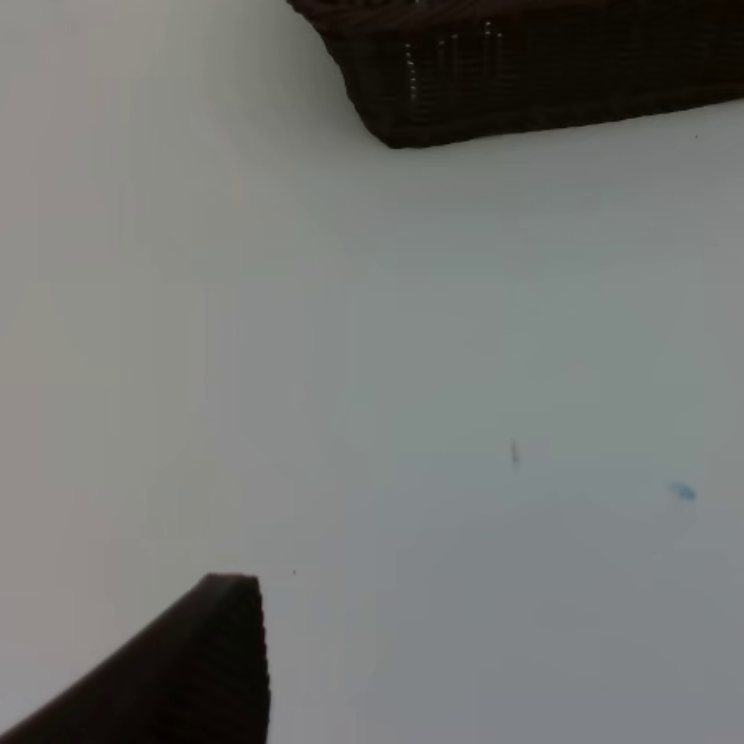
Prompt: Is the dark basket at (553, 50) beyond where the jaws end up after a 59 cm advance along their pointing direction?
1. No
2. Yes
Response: 1

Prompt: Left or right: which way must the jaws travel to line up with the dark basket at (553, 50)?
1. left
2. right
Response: 2

